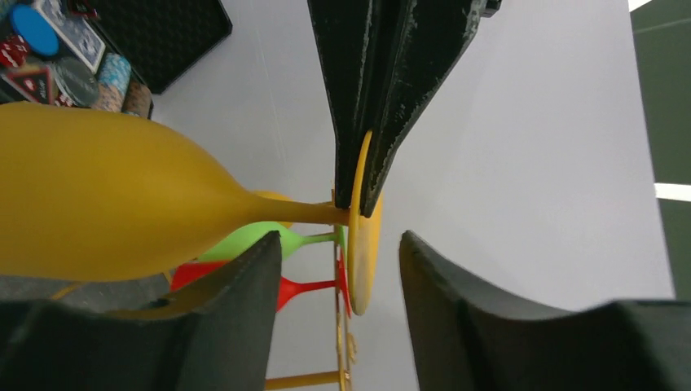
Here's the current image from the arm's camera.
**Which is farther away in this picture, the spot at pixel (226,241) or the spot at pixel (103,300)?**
spot at pixel (103,300)

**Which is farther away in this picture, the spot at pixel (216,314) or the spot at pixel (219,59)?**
spot at pixel (219,59)

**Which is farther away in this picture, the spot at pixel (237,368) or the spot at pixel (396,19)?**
spot at pixel (396,19)

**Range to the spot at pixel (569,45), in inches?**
26.4

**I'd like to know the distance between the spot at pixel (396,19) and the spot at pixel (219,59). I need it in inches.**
26.8

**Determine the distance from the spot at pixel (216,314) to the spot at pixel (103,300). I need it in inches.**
20.6

